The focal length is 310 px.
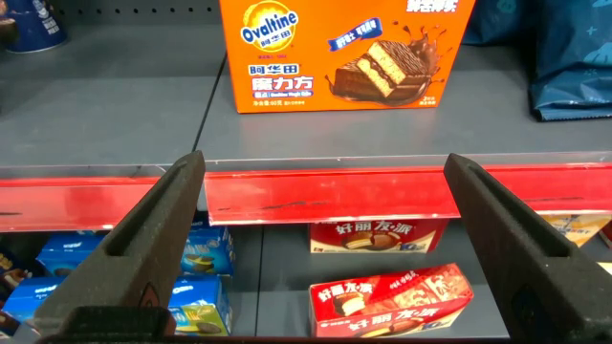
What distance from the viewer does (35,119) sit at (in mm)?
272

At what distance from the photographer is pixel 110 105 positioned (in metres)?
0.289

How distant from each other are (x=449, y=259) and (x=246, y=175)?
0.552m

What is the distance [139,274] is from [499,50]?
0.455 m

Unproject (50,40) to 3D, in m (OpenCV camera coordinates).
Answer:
(-0.311, -0.160, 0.376)

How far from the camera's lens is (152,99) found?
0.297 meters

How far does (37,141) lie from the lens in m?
0.250

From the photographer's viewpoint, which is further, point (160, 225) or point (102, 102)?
point (102, 102)

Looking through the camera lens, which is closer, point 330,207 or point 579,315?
point 579,315

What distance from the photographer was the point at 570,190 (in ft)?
0.798

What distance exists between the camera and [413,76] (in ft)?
0.876

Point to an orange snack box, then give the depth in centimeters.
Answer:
[345,53], 24.4 centimeters

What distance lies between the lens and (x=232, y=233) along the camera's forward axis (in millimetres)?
666

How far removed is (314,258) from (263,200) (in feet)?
1.396

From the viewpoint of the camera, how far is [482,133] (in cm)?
26.2

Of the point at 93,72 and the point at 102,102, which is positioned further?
the point at 93,72

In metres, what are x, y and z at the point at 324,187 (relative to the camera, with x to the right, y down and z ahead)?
(0.014, 0.012, 0.236)

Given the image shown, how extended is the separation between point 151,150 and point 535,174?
29.7cm
